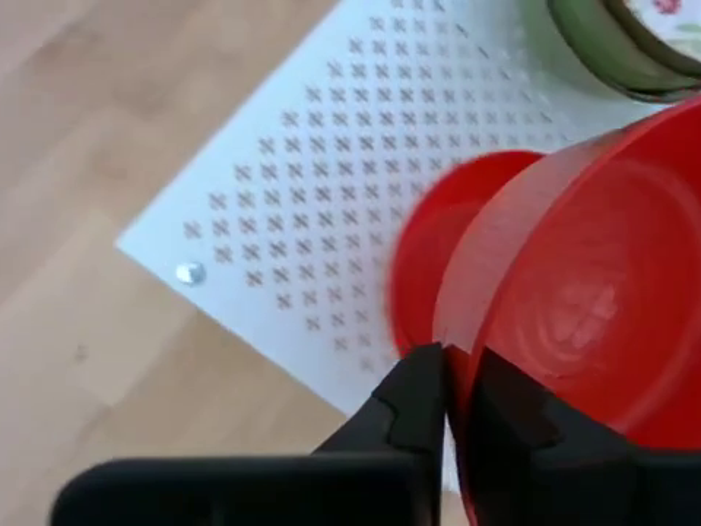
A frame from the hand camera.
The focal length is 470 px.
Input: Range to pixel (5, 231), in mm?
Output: approximately 323 mm
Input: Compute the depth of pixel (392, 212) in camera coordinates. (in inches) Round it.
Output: approximately 9 in
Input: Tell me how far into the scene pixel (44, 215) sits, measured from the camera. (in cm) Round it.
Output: approximately 33 cm
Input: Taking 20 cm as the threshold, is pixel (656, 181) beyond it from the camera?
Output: no
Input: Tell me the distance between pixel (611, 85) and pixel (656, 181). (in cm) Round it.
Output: approximately 10 cm
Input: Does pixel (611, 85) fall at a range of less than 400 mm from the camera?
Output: yes
